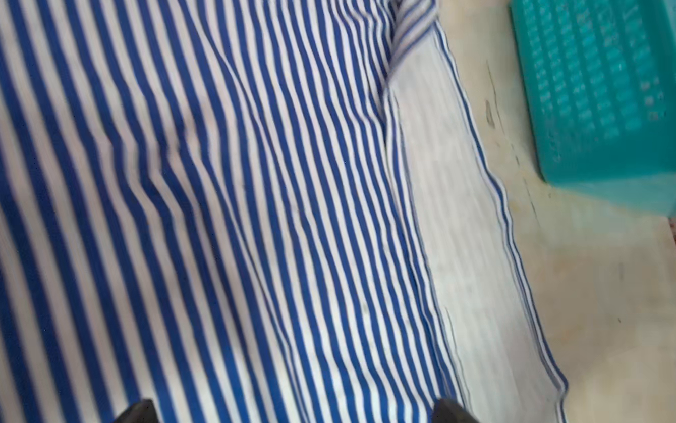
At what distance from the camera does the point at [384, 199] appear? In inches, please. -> Approximately 8.3 inches
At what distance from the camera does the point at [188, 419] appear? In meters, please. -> Approximately 0.120 meters
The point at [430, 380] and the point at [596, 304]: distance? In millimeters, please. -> Approximately 234 millimeters
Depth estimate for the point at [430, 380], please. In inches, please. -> Approximately 8.0 inches
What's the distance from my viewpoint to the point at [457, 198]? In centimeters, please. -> Approximately 25.6 centimeters
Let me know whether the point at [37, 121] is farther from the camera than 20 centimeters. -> No
